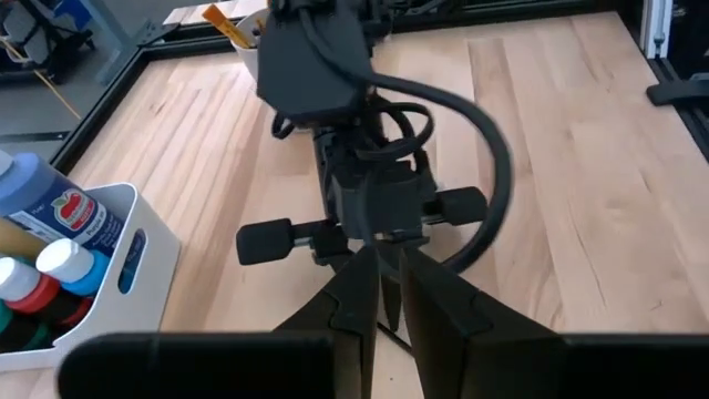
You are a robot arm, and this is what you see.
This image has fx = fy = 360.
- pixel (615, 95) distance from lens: 38.9 centimetres
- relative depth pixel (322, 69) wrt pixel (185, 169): -25.1 centimetres
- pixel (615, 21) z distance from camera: 46.5 centimetres
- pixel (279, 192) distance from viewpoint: 39.0 centimetres
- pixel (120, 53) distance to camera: 239.4 centimetres
